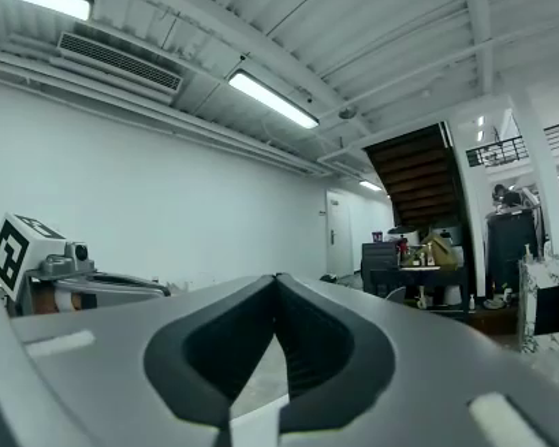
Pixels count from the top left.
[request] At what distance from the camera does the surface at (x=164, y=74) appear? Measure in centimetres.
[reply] 152.8 centimetres
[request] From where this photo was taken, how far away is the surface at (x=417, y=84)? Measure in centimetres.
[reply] 182.7 centimetres
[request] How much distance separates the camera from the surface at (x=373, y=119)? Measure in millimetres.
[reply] 2684 millimetres
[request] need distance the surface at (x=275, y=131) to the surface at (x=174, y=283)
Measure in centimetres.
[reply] 264.0 centimetres
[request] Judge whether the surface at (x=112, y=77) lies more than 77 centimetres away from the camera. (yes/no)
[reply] yes
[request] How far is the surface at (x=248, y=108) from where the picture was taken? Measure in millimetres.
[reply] 2456 millimetres
